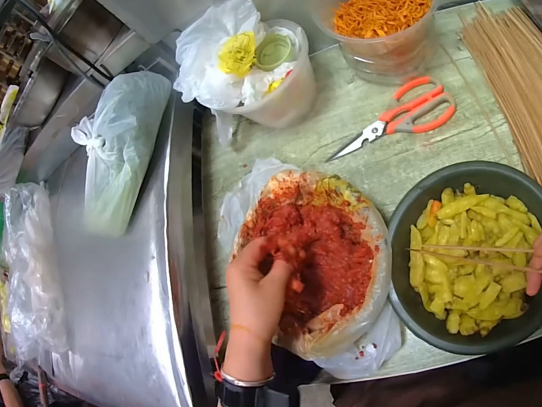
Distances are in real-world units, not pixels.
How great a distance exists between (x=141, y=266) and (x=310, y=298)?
0.838ft

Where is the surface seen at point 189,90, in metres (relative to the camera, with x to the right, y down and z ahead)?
(-0.124, -0.158, 0.434)

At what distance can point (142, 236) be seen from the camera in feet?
1.54

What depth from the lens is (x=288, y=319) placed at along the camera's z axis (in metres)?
0.40

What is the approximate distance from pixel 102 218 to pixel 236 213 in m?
0.23

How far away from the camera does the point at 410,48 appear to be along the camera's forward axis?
0.36m

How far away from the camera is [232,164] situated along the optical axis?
574mm

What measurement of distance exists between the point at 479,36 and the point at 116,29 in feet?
2.11

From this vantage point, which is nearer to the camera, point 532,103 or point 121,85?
point 532,103

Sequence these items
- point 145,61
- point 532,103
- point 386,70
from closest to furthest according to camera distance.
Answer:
1. point 532,103
2. point 386,70
3. point 145,61

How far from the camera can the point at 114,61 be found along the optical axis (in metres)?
0.49

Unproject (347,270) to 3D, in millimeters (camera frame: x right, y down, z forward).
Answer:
(89, 80, 370)

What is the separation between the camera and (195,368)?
1.302ft

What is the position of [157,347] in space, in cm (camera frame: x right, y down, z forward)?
(-17.1, 20.0, 40.6)

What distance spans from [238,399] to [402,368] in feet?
0.68

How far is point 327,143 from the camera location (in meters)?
0.48

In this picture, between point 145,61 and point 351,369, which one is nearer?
point 351,369

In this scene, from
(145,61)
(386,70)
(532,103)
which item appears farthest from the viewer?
(145,61)

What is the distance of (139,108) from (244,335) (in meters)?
0.36

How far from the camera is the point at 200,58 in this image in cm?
43.8

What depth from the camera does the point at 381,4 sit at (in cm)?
36.6

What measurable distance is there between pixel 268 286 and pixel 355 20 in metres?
0.36
